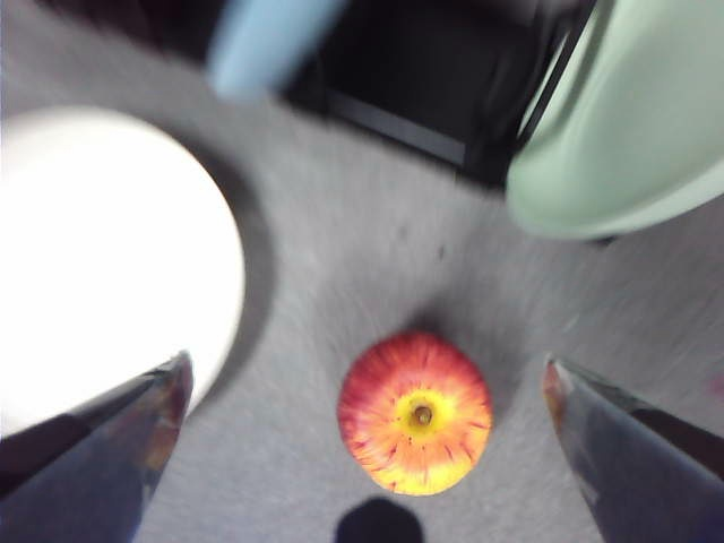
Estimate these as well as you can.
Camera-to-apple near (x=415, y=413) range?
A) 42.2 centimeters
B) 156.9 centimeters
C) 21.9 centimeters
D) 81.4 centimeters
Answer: C)
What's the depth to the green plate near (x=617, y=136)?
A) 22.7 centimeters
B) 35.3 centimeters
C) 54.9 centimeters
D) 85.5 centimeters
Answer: A)
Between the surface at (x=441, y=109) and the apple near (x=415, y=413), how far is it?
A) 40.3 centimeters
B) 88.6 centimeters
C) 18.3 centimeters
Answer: C)
